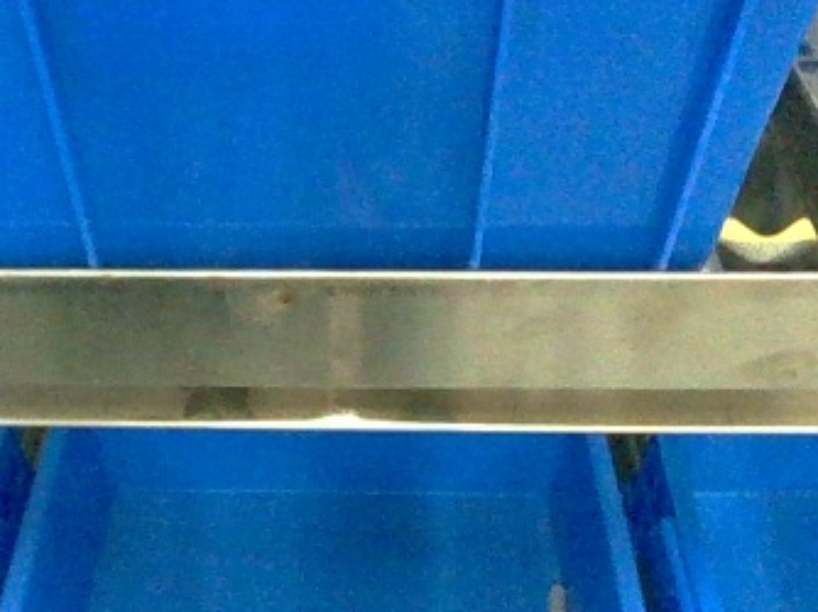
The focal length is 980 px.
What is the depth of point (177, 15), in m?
0.279
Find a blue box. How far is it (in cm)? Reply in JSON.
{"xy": [216, 586], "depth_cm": 82.3}
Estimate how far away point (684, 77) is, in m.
0.293
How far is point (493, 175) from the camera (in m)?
0.321
